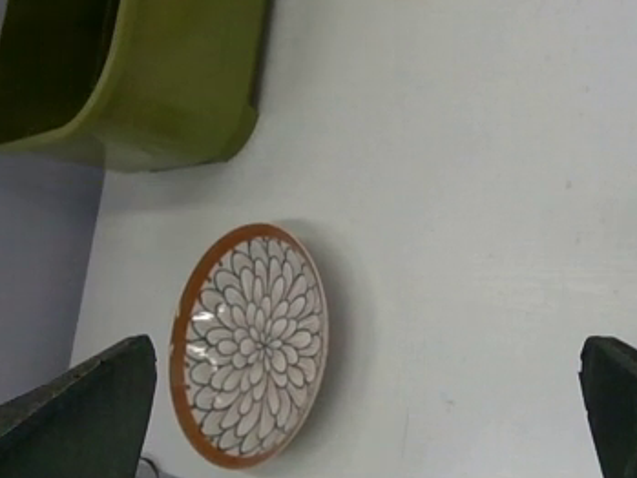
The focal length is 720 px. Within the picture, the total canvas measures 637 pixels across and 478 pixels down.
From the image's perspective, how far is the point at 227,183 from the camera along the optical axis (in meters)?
0.720

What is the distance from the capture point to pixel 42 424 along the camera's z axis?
102 mm

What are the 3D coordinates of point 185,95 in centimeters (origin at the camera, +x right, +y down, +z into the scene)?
(-11.4, -12.4, 63.3)

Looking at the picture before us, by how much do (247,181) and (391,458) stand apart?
12.16 inches

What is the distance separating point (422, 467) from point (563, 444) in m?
0.108

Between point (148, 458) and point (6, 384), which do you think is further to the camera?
point (6, 384)

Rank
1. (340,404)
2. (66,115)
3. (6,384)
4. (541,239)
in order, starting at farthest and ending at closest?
(6,384)
(66,115)
(340,404)
(541,239)

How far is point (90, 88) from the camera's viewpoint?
0.838 meters

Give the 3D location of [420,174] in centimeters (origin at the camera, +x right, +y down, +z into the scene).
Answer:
(7.8, -4.9, 54.1)

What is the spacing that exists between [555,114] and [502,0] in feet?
0.351

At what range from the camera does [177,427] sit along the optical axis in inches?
27.41

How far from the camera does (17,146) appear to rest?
68.7 centimetres

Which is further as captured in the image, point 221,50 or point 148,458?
point 148,458

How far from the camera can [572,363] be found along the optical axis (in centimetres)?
42.3

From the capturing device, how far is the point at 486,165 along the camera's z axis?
49.8cm

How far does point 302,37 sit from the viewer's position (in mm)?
679

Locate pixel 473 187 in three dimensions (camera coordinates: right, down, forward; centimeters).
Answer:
(11.0, -3.7, 50.2)

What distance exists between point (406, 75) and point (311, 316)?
0.681ft

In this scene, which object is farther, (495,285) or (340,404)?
(340,404)

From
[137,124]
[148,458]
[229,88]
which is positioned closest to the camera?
[137,124]

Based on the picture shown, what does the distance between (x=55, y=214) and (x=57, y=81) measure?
6.98 inches

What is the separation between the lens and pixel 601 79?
1.463 ft

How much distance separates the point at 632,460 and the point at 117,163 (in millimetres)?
686
